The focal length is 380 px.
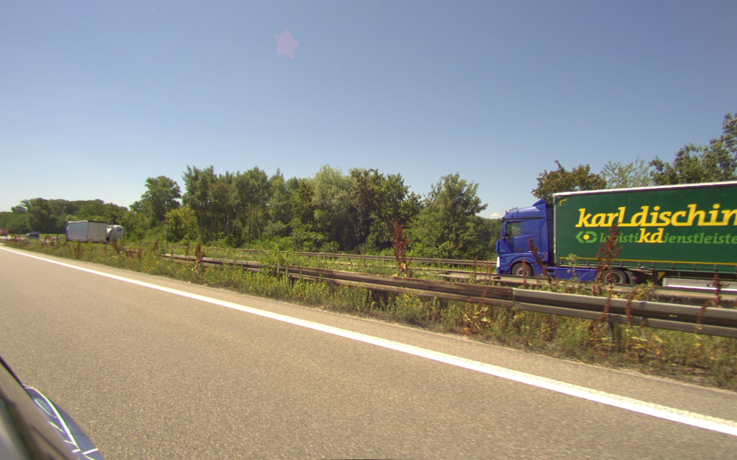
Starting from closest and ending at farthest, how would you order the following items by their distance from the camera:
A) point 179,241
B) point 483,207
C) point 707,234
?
point 707,234 < point 483,207 < point 179,241

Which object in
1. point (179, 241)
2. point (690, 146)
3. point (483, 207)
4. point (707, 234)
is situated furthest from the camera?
point (179, 241)

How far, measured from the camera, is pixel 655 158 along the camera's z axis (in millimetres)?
25233

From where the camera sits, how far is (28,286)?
37.8 feet

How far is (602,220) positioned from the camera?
16.0 meters

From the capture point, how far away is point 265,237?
5363 cm

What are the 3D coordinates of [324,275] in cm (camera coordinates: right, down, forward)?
(-88, 103, 868)

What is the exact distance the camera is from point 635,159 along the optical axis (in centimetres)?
2710

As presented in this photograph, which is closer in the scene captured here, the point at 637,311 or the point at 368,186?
the point at 637,311

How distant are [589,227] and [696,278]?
155 inches

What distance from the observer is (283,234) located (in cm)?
5359

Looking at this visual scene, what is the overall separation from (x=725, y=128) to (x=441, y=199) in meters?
22.0

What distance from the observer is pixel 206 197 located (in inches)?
2457

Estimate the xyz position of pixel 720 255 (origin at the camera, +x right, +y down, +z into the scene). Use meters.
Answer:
(12.60, 0.91, 13.48)

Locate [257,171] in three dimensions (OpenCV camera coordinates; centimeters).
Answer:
(-1645, -875, 5989)

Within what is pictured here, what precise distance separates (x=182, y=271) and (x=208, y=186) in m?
53.1

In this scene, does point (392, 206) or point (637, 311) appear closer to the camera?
point (637, 311)

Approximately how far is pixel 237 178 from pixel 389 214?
38644 mm

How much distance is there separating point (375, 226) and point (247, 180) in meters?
26.3

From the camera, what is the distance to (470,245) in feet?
109

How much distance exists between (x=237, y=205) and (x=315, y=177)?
58.5ft

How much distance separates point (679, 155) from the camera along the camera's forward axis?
76.5ft

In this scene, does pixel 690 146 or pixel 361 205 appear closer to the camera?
pixel 690 146
